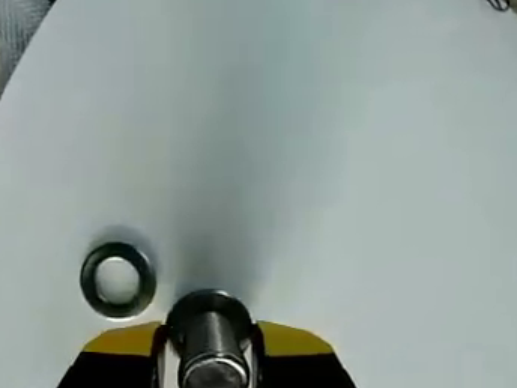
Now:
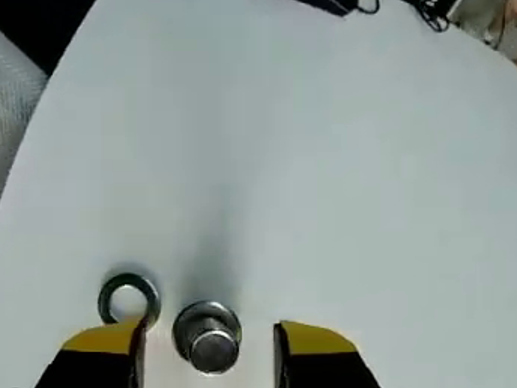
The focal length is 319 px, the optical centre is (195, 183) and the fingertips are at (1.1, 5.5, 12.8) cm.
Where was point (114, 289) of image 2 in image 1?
[102, 260]
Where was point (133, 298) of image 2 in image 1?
[123, 273]
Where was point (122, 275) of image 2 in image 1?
[112, 244]
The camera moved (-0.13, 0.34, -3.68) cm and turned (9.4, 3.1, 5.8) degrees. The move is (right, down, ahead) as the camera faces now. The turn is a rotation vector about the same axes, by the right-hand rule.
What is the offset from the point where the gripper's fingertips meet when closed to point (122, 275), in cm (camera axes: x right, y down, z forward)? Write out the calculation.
In image 1: (112, 244)
Lens distortion: too large to triangulate
Depth ~ 17.3 cm
Right of the camera ~ -4.2 cm
Down from the camera ~ 5.3 cm
From the fingertips = (right, down, depth) - fingertips = (-4.2, 5.3, 17.3) - (1.1, 5.5, 12.8) = (-5.3, -0.2, 4.5) cm
Is that point where the fingertips would close? no
